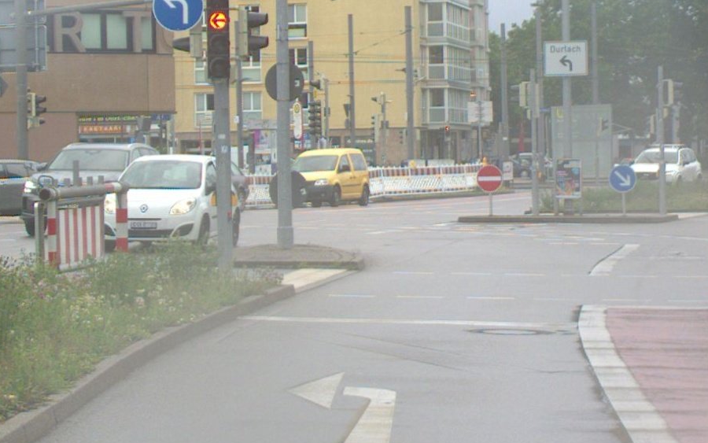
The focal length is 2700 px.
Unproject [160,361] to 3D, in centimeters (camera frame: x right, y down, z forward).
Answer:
(-131, 94, 1821)

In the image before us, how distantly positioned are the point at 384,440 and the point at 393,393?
2997 millimetres

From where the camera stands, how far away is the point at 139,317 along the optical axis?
19661 millimetres

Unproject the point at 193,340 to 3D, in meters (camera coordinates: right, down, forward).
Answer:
(-1.20, 0.88, 20.13)

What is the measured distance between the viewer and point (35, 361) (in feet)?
53.8

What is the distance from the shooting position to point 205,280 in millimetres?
24862

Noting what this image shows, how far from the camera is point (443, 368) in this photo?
1867cm

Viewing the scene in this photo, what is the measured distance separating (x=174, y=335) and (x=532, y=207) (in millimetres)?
40013

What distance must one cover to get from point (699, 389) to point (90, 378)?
412 centimetres

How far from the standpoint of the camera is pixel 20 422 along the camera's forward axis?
13645mm

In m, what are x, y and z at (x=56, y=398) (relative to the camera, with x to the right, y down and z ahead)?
(-1.64, 0.97, 14.79)

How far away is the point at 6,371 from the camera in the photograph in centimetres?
1519

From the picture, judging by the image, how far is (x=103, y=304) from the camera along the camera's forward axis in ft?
64.3

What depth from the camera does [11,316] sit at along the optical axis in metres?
16.1

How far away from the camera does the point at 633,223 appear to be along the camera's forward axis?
58.8 m
